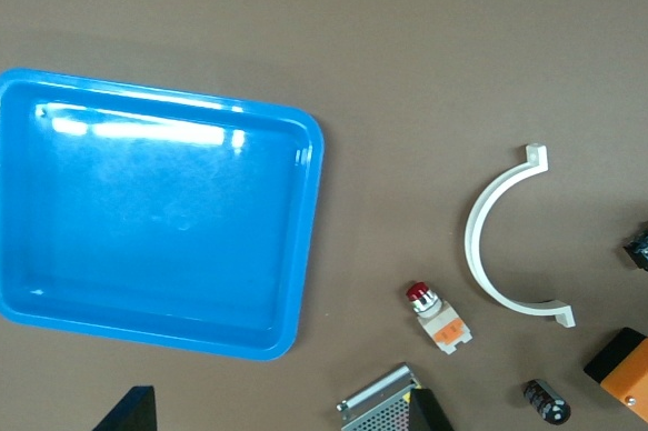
Q1. If the blue tray at (153,210) is the target, which direction of camera turn would worsen the aim, right or left?
A1. right

Q2. Does the right half of the photo contain more or less of the blue tray at (153,210) than the left half?
A2. less

